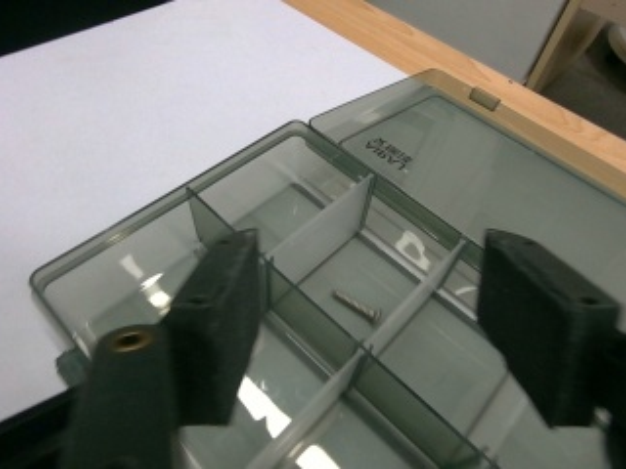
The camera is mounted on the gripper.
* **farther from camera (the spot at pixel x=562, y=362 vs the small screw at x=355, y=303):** the small screw at x=355, y=303
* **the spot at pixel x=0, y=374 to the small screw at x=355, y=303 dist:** 14.3 cm
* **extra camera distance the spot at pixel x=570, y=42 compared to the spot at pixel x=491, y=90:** 90.9 cm
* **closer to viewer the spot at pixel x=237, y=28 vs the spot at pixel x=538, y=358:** the spot at pixel x=538, y=358
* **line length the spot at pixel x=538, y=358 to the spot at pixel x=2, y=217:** 23.6 cm
